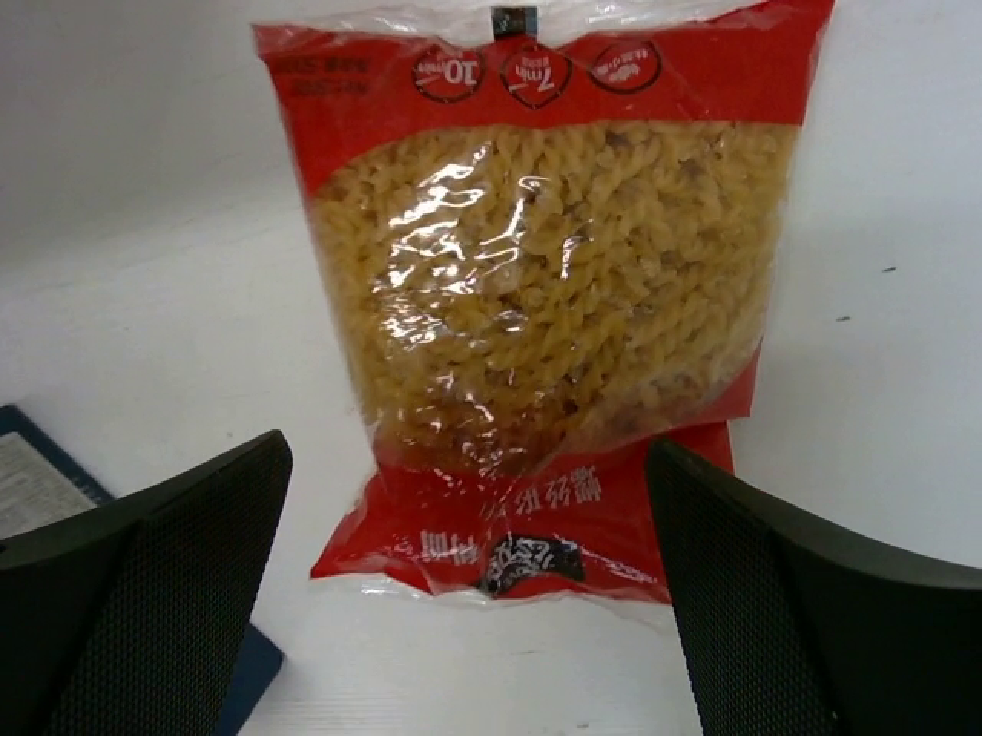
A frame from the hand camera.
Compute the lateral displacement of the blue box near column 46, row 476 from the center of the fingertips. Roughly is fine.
Left 21 centimeters

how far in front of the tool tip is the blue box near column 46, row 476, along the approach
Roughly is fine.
6 centimeters

